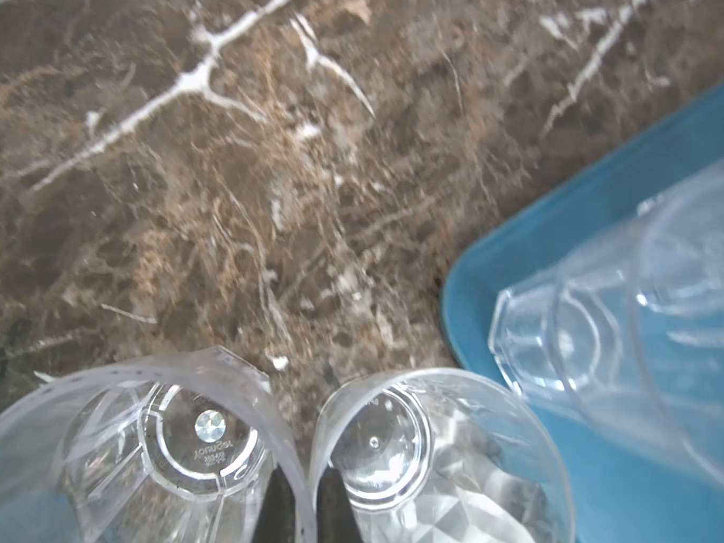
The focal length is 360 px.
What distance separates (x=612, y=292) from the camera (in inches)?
4.51

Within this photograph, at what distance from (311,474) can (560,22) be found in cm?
27.6

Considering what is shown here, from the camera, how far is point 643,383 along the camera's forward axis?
4.04 inches

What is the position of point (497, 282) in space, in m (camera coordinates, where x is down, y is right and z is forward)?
(0.006, 0.067, 0.198)

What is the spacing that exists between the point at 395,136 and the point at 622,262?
0.417ft

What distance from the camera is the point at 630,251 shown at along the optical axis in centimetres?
11.3

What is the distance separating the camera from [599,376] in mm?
120

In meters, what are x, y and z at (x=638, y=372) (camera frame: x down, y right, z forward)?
(0.024, 0.069, 0.104)

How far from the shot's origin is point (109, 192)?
6.59 inches

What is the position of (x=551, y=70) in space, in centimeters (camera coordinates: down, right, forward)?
(-11.0, 10.8, 23.6)

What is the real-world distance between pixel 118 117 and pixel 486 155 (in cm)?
20.3

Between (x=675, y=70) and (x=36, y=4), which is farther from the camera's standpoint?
(x=675, y=70)

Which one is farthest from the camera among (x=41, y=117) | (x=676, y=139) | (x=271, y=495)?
(x=676, y=139)

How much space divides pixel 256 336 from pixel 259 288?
23mm

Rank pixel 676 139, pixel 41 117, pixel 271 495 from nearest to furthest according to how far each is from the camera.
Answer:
pixel 271 495
pixel 41 117
pixel 676 139

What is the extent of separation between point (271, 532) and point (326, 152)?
0.169 m

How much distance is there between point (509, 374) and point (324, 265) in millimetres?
103

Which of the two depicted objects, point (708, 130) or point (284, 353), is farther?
point (708, 130)

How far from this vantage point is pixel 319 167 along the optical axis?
19.4 centimetres

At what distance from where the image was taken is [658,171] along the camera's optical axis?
0.229 m

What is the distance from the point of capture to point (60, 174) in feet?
0.536

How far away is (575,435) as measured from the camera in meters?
0.192

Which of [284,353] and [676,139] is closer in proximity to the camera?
[284,353]
